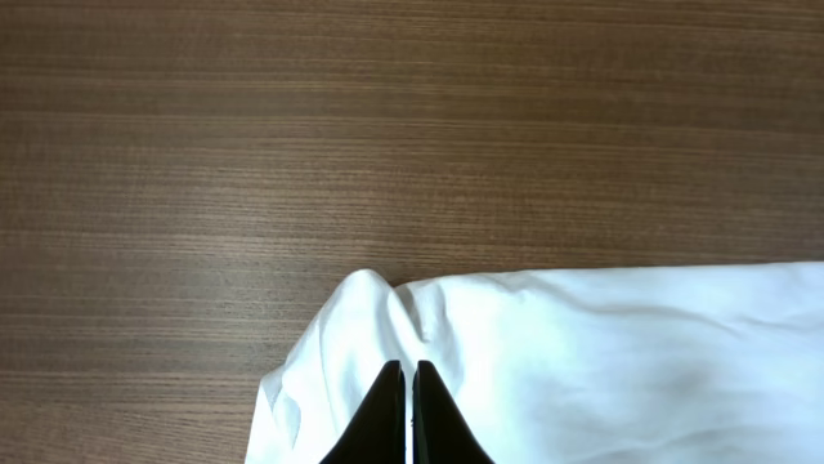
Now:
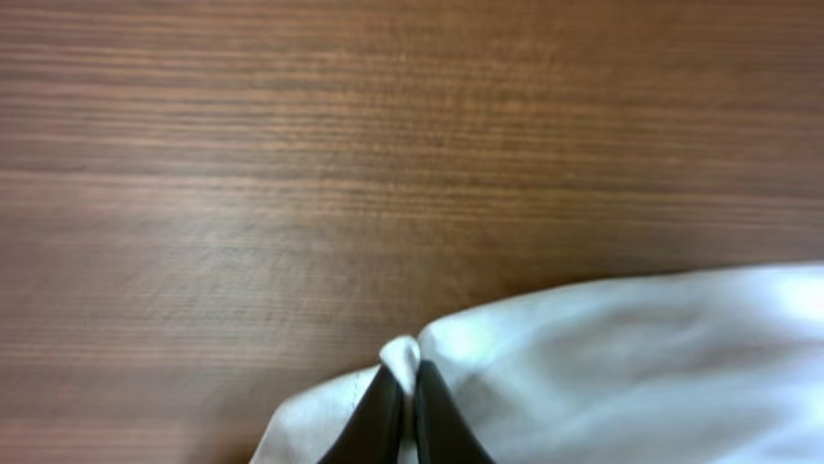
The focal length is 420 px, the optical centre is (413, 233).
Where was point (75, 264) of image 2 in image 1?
[217, 286]
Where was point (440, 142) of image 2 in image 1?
[420, 218]
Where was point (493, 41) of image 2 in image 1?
[450, 162]
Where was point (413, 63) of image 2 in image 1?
[405, 175]
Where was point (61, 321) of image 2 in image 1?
[208, 317]
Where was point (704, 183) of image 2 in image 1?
[571, 241]
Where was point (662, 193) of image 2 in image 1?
[546, 247]
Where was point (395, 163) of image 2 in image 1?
[395, 230]
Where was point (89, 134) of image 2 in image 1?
[226, 214]
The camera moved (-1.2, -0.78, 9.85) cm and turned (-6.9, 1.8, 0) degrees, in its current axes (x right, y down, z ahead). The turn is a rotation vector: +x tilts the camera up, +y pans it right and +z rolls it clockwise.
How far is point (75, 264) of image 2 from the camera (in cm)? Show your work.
Match in image 1: (217, 286)
Lens distortion: small
Without the rotation = (217, 286) rotated by (6.9, -1.8, 0) degrees = (202, 236)
Shift in x = 202 - 75 = 127 px
Pixels from centre = 202 - 413 = -211 px
Depth = (focal length · move right - pixels from centre · move ahead) / shift = (420 · (-1.2) - (-211) · 9.85) / 127 = (-504 - (-2078.35)) / 127 = 1574.35 / 127 = 12.4 cm
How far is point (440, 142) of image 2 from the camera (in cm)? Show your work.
Match in image 1: (420, 218)
Lens distortion: small
Without the rotation = (420, 218) rotated by (6.9, -1.8, 0) degrees = (407, 167)
Shift in x = 407 - 440 = -33 px
Pixels from centre = 407 - 413 = -6 px
Depth = (focal length · move right - pixels from centre · move ahead) / shift = (420 · (-1.2) - (-6) · 9.85) / (-33) = (-504 - (-59.1)) / (-33) = -444.9 / (-33) = 13.5 cm
